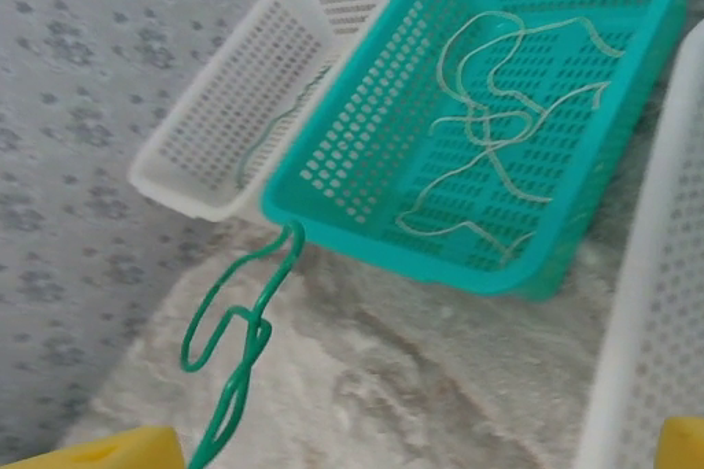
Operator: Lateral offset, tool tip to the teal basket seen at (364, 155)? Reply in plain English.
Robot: Seen from the wrist camera, the teal basket seen at (364, 155) is offset from the fingertips by 4 cm to the left.
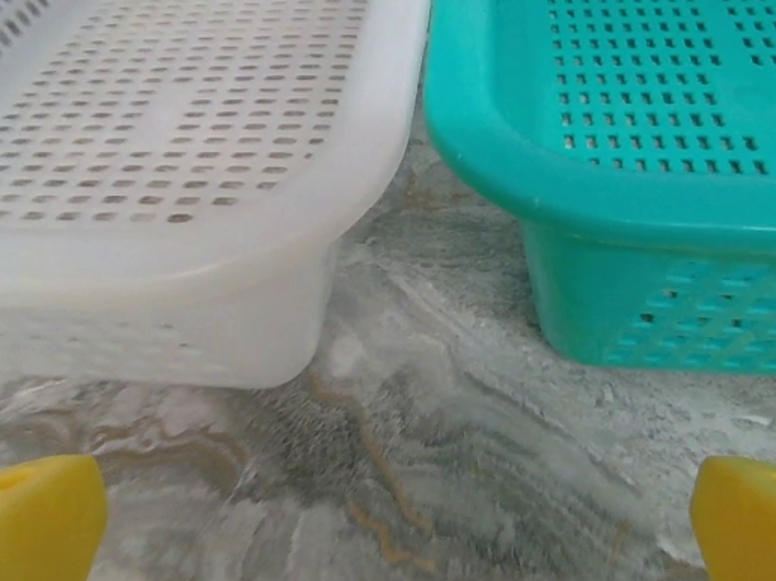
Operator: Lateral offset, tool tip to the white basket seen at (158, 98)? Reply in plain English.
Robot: Seen from the wrist camera, the white basket seen at (158, 98) is offset from the fingertips by 12 cm to the left.
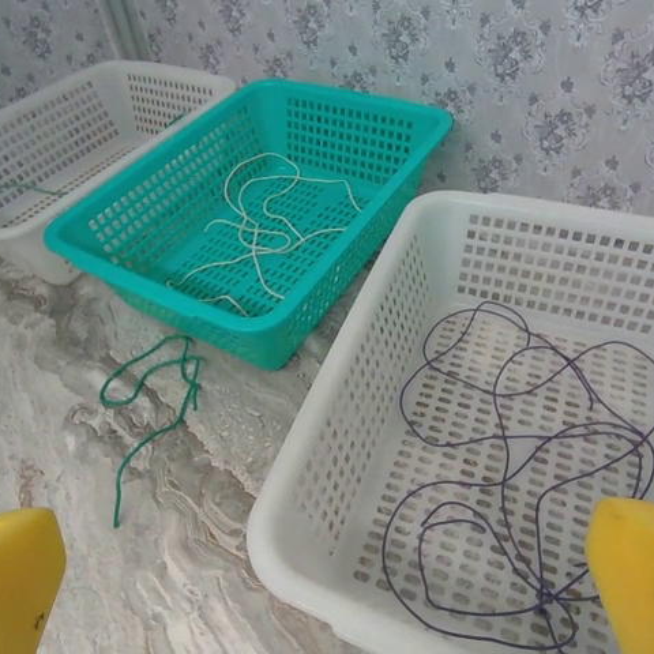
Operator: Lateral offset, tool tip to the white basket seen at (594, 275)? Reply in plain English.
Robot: Seen from the wrist camera, the white basket seen at (594, 275) is offset from the fingertips by 23 cm to the right.
